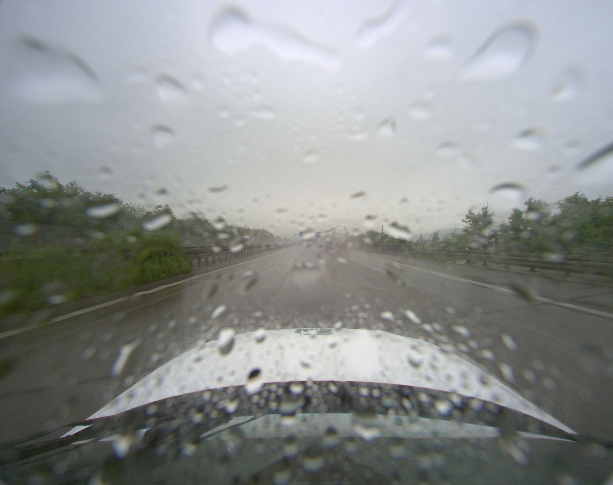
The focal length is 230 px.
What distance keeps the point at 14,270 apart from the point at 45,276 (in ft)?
1.66

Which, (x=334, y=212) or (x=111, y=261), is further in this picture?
(x=334, y=212)

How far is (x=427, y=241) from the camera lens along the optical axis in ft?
119

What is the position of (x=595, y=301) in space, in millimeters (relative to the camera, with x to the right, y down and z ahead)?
(6774, 1416, 5464)

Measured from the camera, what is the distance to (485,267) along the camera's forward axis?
11.9 metres

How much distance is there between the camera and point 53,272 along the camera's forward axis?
6.02 meters

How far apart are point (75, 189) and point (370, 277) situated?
133 ft

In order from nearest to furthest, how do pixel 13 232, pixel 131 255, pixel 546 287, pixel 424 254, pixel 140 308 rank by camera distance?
pixel 546 287
pixel 140 308
pixel 131 255
pixel 424 254
pixel 13 232

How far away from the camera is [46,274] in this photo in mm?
5789

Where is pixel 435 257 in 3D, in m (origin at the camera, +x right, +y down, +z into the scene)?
(9.65, 1.24, 17.82)

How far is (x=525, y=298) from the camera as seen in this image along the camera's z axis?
19.2 ft

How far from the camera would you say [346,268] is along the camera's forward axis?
31.3 meters

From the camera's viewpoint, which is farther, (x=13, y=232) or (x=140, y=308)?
(x=13, y=232)

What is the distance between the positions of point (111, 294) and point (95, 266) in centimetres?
117

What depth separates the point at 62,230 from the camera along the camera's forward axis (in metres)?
25.6

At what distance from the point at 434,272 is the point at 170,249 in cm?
1317

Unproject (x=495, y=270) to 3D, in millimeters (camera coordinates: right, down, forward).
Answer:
(8931, 1397, 11120)

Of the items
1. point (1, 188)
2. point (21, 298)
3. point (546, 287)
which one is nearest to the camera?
point (21, 298)

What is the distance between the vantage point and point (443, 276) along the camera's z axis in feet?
31.7

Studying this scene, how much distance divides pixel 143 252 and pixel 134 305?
9.13 ft

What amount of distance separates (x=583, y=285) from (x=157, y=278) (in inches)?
599

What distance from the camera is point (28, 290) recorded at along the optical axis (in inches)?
217

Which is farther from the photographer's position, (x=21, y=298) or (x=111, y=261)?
(x=111, y=261)
